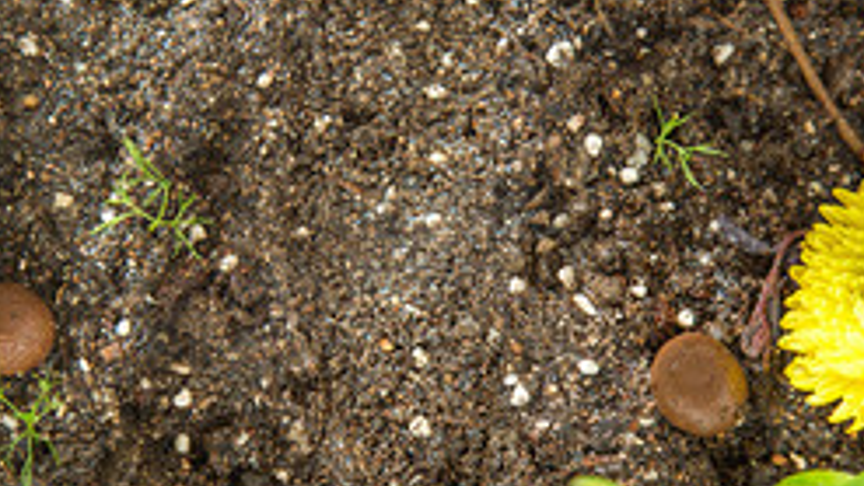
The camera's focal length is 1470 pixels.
check: width of the tiny green sprout seen at <152, 201> < 7 millimetres? (Y/N)
=> N
